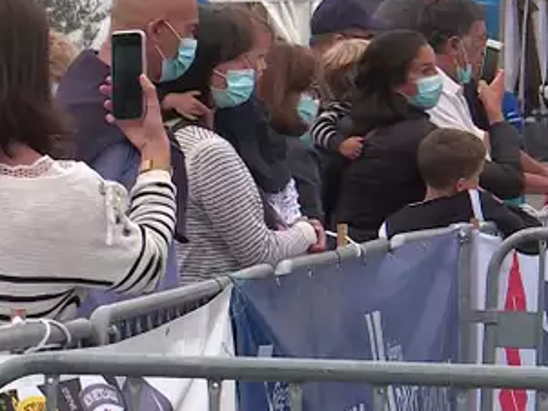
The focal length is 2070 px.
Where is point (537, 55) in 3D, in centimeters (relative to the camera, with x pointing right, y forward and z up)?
(347, 2735, 198)

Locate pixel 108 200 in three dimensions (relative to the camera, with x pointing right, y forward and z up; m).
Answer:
(-0.32, 4.04, 0.01)

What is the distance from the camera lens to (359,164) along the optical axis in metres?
7.55

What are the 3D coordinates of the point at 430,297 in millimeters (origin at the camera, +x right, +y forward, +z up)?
(500, 6644, -294)

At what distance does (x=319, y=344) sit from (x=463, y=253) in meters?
1.49

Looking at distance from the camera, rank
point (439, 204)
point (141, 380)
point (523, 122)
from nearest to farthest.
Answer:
1. point (141, 380)
2. point (439, 204)
3. point (523, 122)

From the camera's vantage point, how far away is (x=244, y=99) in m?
6.10

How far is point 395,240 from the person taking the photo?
630 centimetres

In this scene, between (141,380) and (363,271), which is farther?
(363,271)

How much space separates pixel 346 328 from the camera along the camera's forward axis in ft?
19.0

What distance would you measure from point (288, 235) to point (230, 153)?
1.15 ft

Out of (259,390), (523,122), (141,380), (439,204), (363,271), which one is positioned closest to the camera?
(141,380)

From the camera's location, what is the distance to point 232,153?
18.7 ft

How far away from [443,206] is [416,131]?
40 centimetres

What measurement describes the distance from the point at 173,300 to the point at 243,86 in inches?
64.6

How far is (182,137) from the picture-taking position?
568cm

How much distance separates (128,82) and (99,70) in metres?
0.46

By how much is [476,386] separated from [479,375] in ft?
0.06

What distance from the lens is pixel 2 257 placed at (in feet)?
13.2

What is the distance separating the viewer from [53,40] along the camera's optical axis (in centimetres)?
662

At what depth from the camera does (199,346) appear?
475 cm

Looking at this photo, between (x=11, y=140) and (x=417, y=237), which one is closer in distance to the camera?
(x=11, y=140)

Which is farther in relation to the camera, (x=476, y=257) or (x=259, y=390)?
(x=476, y=257)
